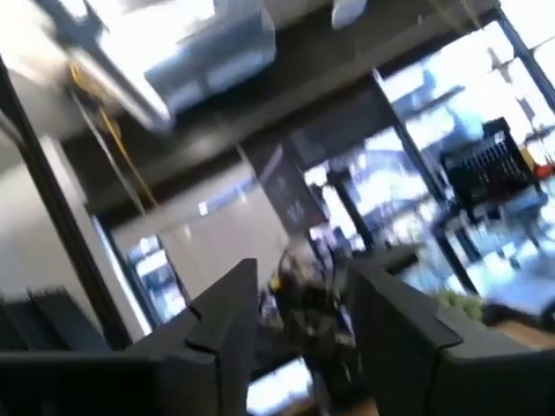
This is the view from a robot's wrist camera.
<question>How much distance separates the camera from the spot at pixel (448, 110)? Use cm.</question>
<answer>351.9 cm</answer>
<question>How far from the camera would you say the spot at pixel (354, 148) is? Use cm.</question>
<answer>364.9 cm</answer>
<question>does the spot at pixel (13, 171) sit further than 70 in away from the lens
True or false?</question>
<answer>True</answer>
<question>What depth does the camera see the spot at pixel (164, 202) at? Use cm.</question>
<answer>377.9 cm</answer>
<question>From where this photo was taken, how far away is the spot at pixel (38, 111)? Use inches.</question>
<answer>123.7 in</answer>
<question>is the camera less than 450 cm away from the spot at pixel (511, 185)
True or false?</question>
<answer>True</answer>
